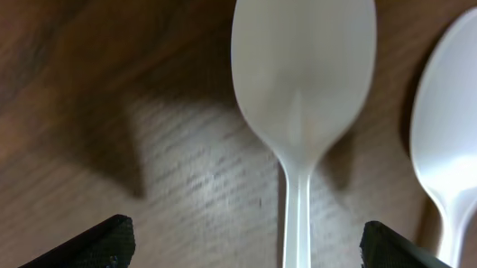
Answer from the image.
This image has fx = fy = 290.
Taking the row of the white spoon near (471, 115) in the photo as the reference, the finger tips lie below it.
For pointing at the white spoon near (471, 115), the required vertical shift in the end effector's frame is up.
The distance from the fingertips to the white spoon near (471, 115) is 3.3 in.
